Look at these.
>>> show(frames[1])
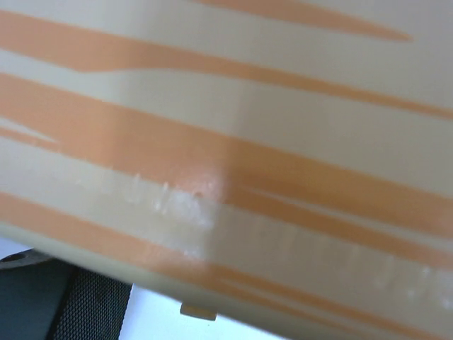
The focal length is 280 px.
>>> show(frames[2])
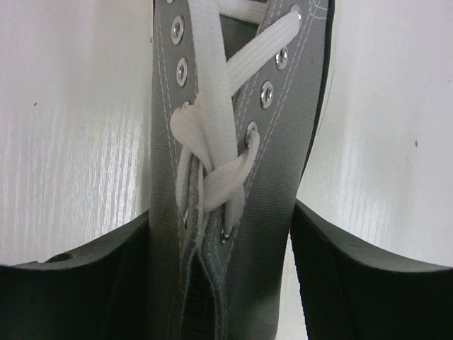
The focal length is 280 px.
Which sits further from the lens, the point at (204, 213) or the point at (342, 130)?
The point at (342, 130) is farther.
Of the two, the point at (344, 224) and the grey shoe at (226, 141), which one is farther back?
the point at (344, 224)
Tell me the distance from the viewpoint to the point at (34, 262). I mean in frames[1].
The point at (34, 262) sits about 0.071 metres away.
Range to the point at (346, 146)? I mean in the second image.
The camera is 0.171 metres from the point at (346, 146).
